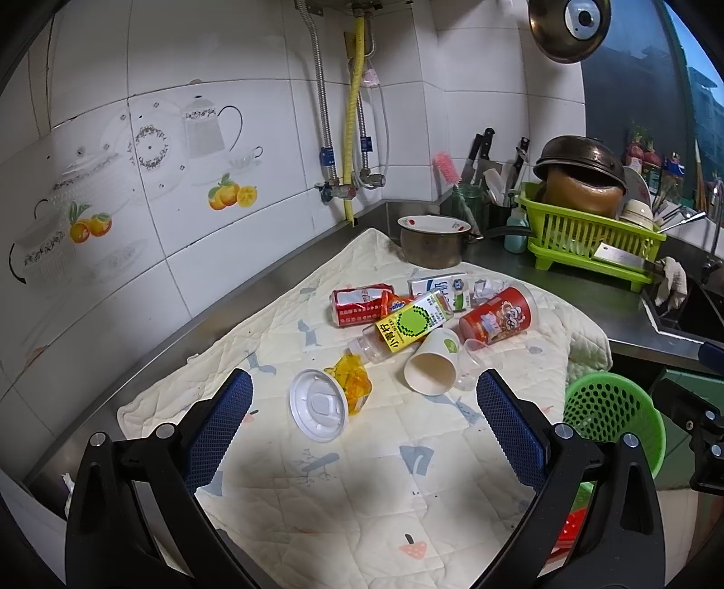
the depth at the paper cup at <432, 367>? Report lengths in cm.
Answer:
36.1 cm.
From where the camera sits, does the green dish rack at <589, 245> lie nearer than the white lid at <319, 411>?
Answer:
No.
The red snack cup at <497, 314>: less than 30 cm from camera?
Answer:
No.
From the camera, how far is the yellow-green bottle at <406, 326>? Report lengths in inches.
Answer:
15.9 in.
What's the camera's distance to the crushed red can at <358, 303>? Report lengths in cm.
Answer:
47.2 cm.
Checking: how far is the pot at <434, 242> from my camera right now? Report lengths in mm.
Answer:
613 mm.
